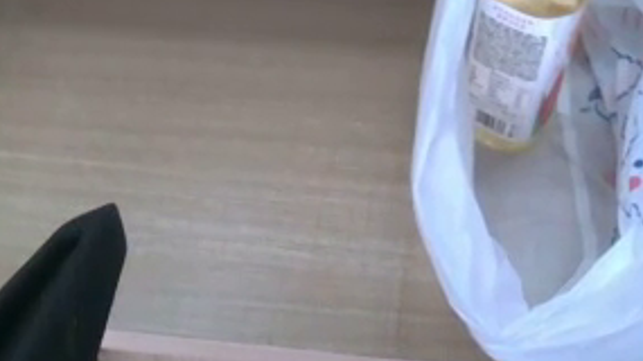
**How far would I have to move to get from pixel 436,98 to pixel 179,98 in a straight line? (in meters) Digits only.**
0.232

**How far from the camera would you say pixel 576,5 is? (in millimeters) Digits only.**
430

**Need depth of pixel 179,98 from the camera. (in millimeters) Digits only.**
560

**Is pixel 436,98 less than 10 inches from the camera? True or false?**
false

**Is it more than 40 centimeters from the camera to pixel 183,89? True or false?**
true

